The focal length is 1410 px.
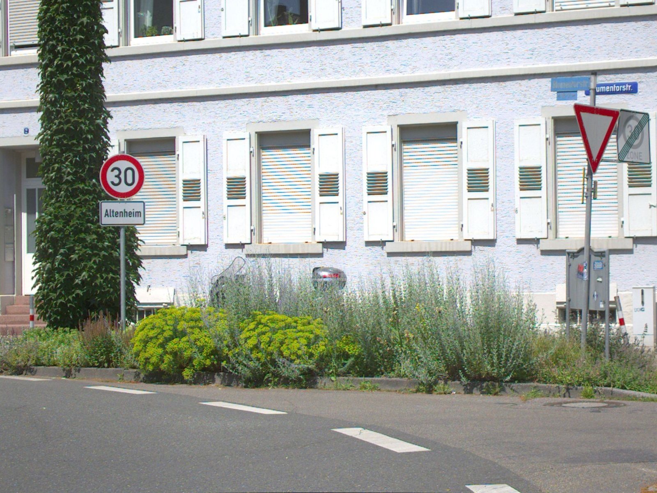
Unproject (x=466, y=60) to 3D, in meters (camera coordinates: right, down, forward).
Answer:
(2.21, -2.96, 22.55)

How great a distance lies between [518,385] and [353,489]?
21.6ft

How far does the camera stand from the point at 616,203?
21.7 metres

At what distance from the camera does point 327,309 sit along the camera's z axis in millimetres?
17037

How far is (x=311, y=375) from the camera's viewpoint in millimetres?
15738

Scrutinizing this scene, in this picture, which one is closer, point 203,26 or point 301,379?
point 301,379

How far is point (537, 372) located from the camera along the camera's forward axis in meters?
14.9

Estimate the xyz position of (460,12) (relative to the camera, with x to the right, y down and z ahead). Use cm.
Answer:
(237, -416, 2513)

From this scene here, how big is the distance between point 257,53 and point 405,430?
13621 mm

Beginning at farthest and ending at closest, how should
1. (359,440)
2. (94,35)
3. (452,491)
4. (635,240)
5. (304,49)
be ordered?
(304,49) > (635,240) > (94,35) > (359,440) > (452,491)

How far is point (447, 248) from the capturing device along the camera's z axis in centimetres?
2266

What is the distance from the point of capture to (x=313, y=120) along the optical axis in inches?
930

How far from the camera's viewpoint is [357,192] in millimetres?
23261

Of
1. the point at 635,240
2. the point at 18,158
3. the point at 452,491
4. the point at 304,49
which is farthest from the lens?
the point at 18,158

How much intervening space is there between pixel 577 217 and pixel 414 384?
25.0 ft

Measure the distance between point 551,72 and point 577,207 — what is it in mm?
2125

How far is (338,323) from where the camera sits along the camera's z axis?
15.8 meters

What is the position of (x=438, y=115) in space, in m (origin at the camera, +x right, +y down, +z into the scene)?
(1.78, -2.10, 22.76)

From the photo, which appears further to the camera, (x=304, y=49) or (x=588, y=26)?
(x=304, y=49)

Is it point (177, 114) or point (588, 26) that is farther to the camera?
point (177, 114)

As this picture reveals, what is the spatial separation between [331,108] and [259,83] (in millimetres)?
1401

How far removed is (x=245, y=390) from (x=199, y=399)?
160 centimetres

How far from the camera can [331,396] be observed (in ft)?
49.9
